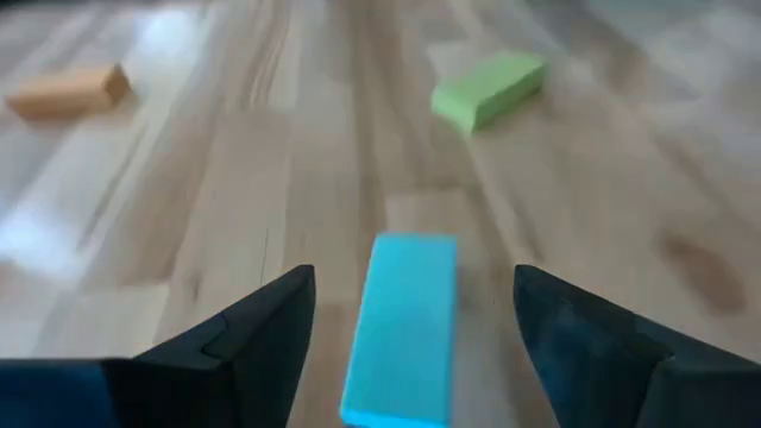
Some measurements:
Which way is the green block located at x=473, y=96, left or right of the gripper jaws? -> right
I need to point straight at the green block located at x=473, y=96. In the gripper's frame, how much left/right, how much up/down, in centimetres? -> 4 right / 5 up
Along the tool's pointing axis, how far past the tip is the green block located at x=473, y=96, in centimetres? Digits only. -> 12
